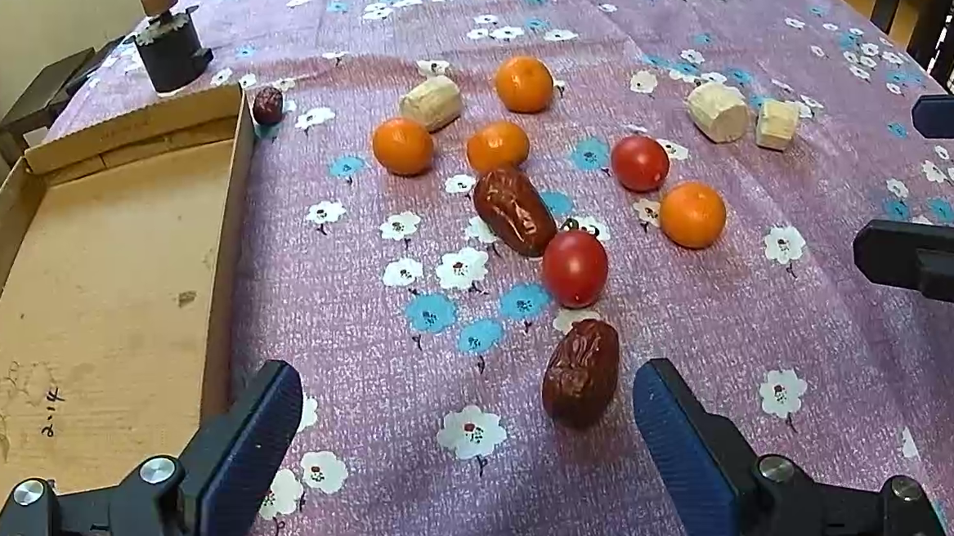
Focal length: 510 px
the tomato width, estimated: 29 mm
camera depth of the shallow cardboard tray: 241 mm
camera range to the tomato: 204 mm
